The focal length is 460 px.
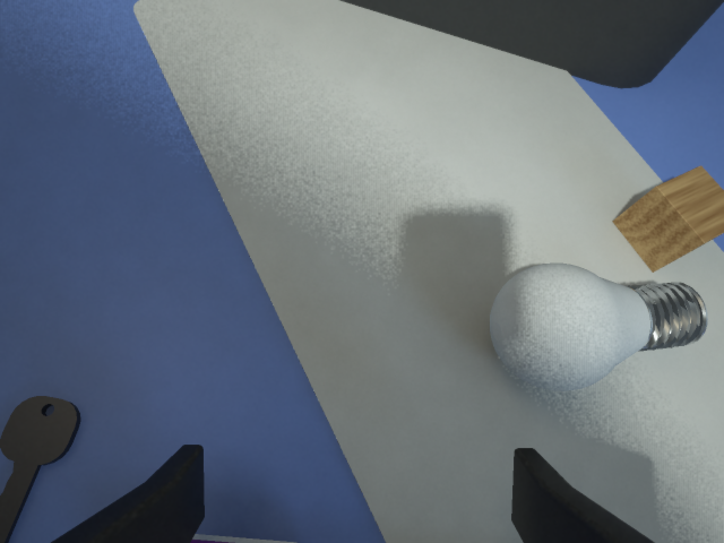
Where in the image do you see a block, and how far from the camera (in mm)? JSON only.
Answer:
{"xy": [674, 218], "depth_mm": 198}

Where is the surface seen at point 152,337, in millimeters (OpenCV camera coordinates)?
(-79, 25, 173)

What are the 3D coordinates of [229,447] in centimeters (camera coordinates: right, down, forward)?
(-4.7, 6.2, 16.2)

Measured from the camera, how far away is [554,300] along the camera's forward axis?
15.2 centimetres

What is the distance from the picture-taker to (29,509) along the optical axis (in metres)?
0.146

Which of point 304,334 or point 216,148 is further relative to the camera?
point 216,148

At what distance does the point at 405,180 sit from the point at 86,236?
0.140 metres

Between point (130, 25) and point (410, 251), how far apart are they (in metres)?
0.187

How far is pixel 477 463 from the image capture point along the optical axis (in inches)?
6.69

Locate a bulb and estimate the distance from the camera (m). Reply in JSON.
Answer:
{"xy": [586, 324], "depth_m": 0.148}

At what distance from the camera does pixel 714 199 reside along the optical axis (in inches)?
7.92

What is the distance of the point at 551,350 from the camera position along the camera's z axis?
0.495 ft

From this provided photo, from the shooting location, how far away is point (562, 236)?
21.9 centimetres

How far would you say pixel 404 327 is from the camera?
0.188 meters

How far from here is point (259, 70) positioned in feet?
0.768

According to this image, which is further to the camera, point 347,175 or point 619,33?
point 619,33

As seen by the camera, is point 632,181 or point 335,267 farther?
point 632,181

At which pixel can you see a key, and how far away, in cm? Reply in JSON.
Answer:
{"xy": [33, 450], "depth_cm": 14.9}

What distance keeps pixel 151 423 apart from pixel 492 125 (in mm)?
211

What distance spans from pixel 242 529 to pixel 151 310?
86 millimetres
